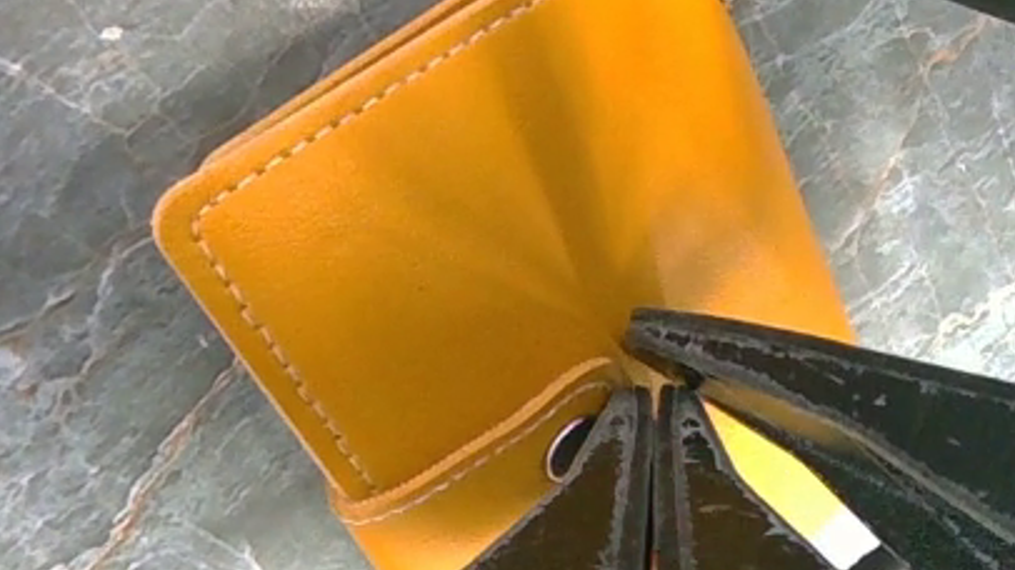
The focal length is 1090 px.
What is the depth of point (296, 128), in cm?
11.4
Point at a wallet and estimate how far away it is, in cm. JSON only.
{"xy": [521, 181], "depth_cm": 13.0}
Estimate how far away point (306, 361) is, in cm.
11.9
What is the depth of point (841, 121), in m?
0.181
